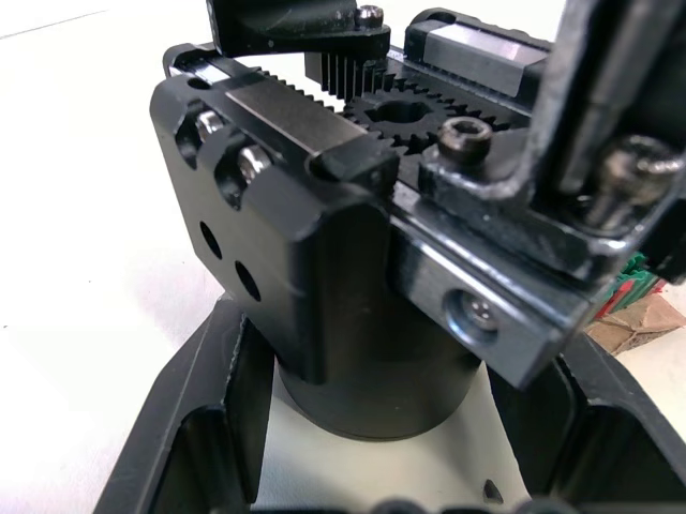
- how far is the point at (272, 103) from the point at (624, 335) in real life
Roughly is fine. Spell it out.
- Ninety-seven millimetres.
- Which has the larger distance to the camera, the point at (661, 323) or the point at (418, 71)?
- The point at (661, 323).
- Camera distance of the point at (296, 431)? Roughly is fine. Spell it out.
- Eighty-nine millimetres.
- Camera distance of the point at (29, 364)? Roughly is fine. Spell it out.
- Ninety-seven millimetres.
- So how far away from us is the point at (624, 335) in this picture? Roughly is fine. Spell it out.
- One hundred one millimetres.
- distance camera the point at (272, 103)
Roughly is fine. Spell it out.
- Sixty-one millimetres.
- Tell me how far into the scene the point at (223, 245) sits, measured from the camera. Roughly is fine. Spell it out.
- Sixty-three millimetres.
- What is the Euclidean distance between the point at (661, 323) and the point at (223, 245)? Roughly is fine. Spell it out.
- One hundred seven millimetres.
